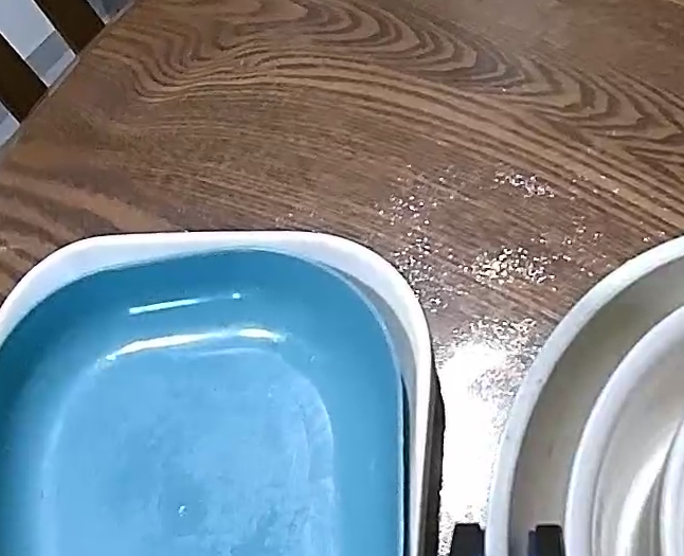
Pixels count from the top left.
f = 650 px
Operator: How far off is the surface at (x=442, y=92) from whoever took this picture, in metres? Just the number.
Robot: 0.243
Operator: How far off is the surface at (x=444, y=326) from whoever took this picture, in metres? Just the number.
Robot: 0.193
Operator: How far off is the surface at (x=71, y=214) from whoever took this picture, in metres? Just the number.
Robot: 0.252
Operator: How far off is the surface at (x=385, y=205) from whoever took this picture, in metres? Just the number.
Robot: 0.220
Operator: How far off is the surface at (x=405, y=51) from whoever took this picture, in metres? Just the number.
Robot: 0.260
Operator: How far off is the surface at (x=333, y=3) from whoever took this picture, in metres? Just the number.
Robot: 0.286
